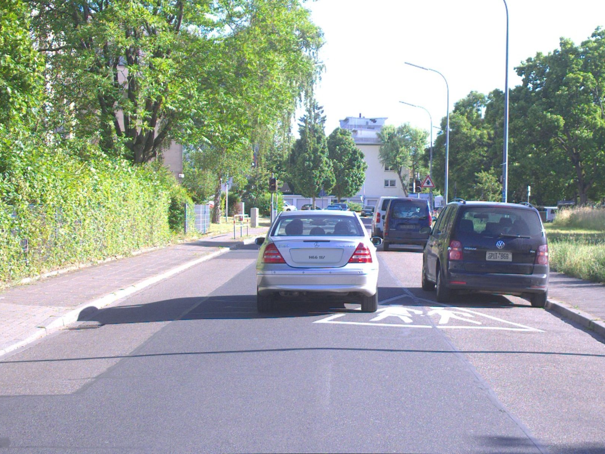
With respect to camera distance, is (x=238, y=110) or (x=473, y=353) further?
(x=238, y=110)

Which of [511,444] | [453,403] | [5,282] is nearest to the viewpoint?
[511,444]

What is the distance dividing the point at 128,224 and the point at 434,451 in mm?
25697

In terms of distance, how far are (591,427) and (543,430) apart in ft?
1.34

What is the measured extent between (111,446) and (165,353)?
210 inches

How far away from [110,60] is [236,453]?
3069 centimetres

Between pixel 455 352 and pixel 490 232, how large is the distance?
6248 millimetres

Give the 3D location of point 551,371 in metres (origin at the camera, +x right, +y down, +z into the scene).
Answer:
(2.42, 1.40, 12.55)

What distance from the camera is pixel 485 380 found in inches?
460

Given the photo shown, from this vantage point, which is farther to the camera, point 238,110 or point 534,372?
point 238,110

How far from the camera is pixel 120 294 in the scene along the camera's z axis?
21.3 meters

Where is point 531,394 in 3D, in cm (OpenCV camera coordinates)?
(194, 141, 1095)

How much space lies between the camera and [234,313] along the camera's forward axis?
1818cm

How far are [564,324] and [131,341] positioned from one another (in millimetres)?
6339

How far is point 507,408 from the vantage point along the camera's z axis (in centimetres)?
1021

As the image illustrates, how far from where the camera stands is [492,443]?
28.2 ft

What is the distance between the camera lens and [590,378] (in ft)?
39.8

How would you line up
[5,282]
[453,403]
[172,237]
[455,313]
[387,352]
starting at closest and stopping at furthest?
[453,403] → [387,352] → [455,313] → [5,282] → [172,237]

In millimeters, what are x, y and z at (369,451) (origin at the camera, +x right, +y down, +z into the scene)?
(418, 1391, 8063)

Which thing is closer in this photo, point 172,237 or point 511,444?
point 511,444

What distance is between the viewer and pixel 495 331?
53.7ft

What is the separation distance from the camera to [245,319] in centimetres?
1736

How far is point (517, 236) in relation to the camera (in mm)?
19840
